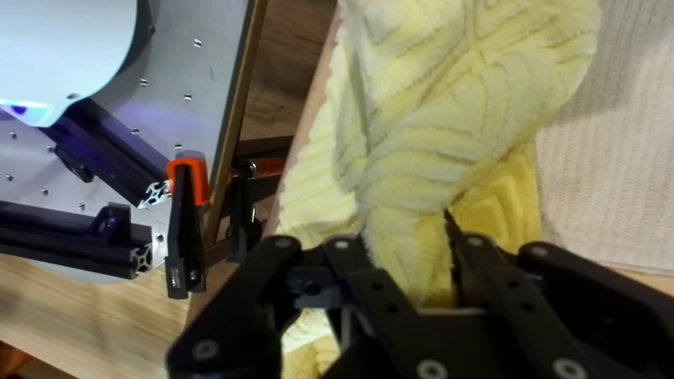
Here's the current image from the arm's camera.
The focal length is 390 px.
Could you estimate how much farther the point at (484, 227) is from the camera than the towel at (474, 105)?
approximately 2cm
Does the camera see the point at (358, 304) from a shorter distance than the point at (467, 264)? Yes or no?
yes
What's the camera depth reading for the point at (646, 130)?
approximately 21cm
